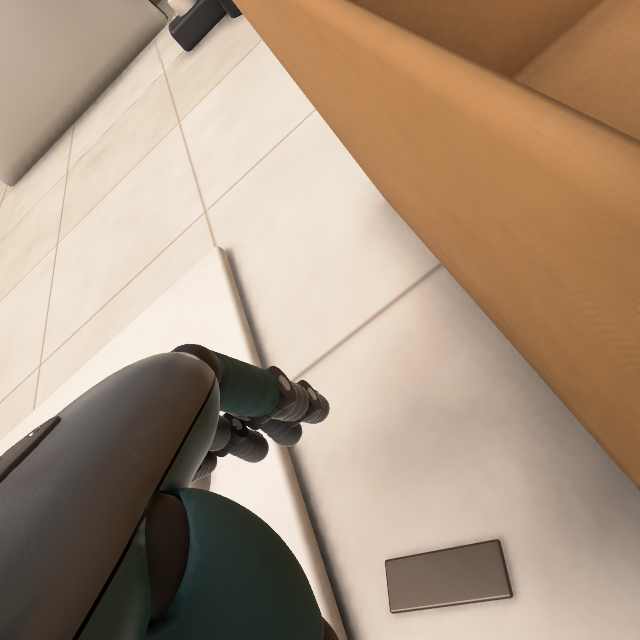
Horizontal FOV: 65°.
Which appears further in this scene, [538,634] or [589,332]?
[538,634]

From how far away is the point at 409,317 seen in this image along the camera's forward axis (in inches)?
12.84

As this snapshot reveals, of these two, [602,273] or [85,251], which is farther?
[85,251]

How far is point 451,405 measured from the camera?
0.911 ft

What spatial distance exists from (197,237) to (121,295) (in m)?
0.13

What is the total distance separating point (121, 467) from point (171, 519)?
1.3cm

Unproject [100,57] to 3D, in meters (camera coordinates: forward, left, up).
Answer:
(1.194, 0.521, 0.623)

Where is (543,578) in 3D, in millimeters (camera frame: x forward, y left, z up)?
(213, -95, -110)

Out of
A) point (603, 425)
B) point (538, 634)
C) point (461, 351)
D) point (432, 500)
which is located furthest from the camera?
point (461, 351)

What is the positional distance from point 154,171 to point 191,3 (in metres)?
0.39

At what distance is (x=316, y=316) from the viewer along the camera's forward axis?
380 mm

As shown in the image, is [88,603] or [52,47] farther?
[52,47]

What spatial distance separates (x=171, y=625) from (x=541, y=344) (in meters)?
0.11

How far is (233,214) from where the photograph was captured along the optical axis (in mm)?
539

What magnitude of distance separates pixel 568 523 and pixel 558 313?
0.18 m

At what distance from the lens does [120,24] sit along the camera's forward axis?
1.17 metres

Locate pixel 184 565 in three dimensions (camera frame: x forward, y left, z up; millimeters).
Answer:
(88, 24, -43)

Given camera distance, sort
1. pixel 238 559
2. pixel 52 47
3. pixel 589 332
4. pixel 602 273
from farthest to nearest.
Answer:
1. pixel 52 47
2. pixel 238 559
3. pixel 589 332
4. pixel 602 273

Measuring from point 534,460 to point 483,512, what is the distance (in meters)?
0.04

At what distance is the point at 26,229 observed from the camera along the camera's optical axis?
1045 mm

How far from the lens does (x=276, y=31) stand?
16.6cm

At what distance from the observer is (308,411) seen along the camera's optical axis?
20.1 cm

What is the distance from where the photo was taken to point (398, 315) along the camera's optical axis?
332 mm
